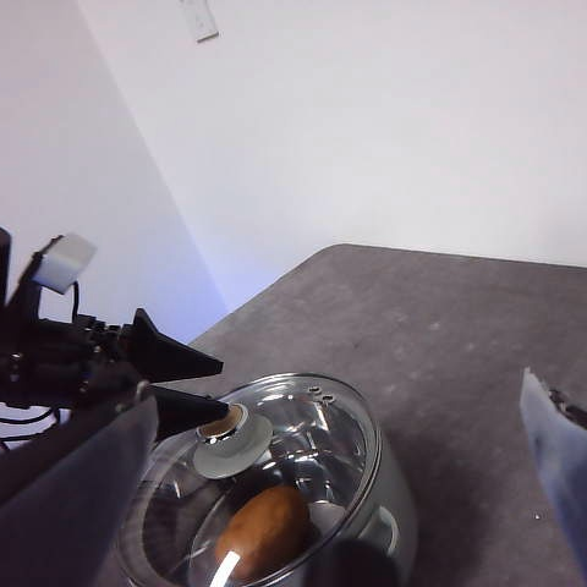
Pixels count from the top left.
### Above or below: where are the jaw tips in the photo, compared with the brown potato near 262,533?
above

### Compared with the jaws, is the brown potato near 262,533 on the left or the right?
left

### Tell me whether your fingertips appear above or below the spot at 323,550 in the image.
above

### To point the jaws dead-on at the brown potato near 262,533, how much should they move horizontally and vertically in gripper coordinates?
left 0.066 m, down 0.283 m

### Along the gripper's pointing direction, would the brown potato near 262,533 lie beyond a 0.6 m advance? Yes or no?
no

